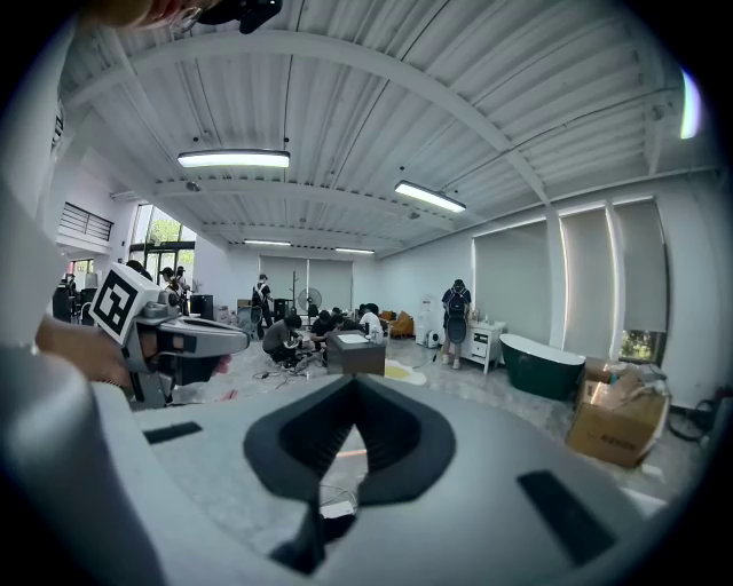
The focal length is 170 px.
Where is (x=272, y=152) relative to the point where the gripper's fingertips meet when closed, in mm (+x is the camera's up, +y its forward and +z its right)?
(1364, 1147, -830)

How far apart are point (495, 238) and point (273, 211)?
14.605 ft

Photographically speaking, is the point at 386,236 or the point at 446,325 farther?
the point at 386,236

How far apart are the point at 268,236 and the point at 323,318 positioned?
2.64 meters

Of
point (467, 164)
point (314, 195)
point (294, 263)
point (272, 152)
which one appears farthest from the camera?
point (294, 263)

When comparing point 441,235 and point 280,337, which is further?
point 441,235

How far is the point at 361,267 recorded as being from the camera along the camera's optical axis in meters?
6.02

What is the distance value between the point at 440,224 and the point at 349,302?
12.200ft

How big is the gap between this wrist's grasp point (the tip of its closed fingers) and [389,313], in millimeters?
5745

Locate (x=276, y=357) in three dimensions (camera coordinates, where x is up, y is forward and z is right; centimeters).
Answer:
(-111.3, 270.7, -145.9)

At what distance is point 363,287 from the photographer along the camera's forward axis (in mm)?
6069

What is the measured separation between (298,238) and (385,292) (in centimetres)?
349.2

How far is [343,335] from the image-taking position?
7.248ft

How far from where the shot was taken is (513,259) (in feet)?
8.40

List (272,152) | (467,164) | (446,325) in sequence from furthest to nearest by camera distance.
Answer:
(446,325) → (467,164) → (272,152)

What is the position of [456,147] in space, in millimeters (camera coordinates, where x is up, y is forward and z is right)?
(1622, 1449, 1051)

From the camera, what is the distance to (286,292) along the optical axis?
5.34 meters

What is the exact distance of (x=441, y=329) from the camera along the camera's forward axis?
394.9cm

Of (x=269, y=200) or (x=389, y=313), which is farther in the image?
(x=389, y=313)

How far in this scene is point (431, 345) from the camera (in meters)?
3.96

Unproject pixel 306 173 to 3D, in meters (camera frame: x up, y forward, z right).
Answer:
(1.627, 2.031, -0.752)

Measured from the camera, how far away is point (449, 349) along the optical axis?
301.9cm

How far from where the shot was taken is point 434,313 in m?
4.17

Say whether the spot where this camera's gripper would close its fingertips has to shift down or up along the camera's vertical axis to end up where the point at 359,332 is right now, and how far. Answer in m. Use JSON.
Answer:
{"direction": "down", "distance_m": 0.513}

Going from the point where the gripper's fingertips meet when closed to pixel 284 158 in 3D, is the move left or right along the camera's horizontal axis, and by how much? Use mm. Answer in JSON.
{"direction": "left", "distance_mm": 733}

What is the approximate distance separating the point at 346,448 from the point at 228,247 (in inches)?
236.78

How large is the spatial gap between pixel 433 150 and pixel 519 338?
3023 mm
